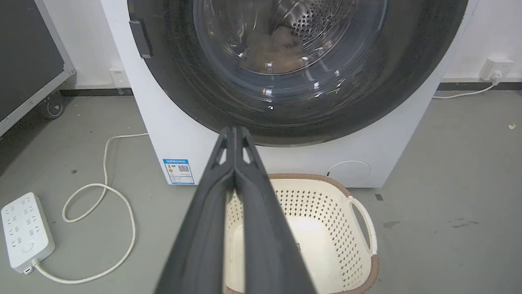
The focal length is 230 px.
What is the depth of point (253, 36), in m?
0.424
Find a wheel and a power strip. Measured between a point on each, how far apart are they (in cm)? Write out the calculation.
Wheel: pixel (50, 108), depth ≈ 102.5 cm
Power strip: pixel (27, 236), depth ≈ 58.1 cm
Difference across the image ≈ 47.0 cm
Depth difference = 102.5 − 58.1 = 44.4 cm
Distance = √(difference across the image² + depth difference²) = √(47.0² + 44.4²) = 64.7 cm
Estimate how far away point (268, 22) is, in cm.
40.7
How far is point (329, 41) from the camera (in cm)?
41.0
